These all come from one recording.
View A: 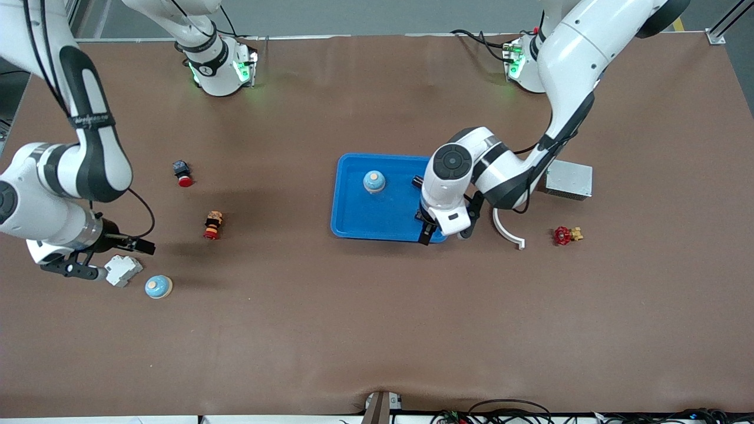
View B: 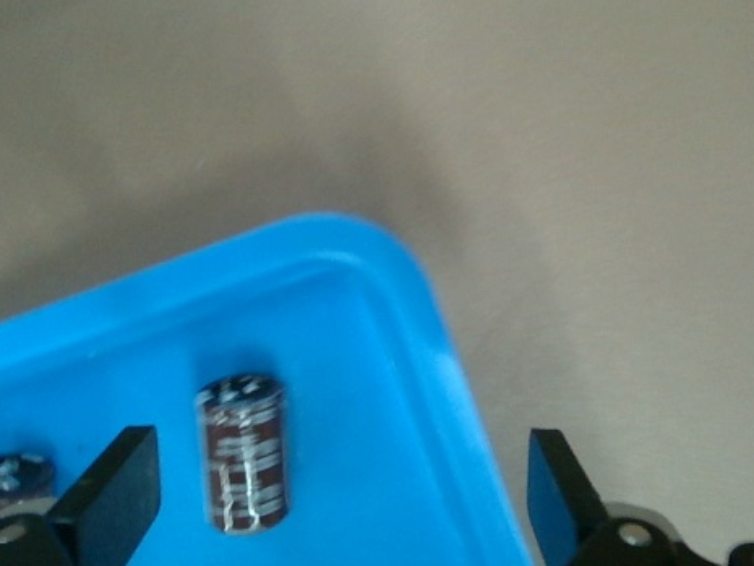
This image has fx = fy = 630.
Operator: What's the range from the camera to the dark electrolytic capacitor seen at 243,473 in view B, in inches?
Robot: 8.1 in
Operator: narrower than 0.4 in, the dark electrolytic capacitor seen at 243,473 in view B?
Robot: nope
